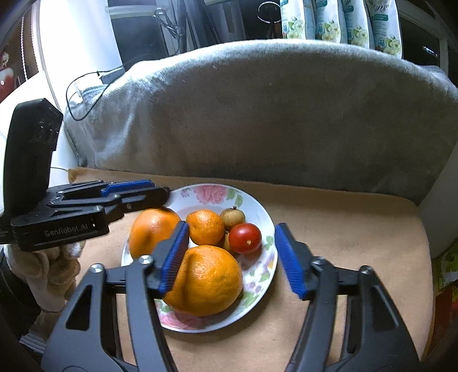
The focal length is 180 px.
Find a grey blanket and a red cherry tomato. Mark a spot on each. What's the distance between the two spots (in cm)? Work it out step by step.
Grey blanket: pixel (325, 115), depth ≈ 14.5 cm
Red cherry tomato: pixel (245, 238), depth ≈ 15.0 cm
Difference in the image plane ≈ 13.9 cm
Depth difference = 15.0 − 14.5 = 0.5 cm
Distance = √(difference in the image plane² + depth difference²) = √(13.9² + 0.5²) = 13.9 cm
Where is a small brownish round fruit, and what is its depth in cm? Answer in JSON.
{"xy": [232, 216], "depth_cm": 17.9}
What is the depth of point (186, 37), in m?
0.243
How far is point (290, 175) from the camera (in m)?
0.211
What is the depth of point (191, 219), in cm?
16.6
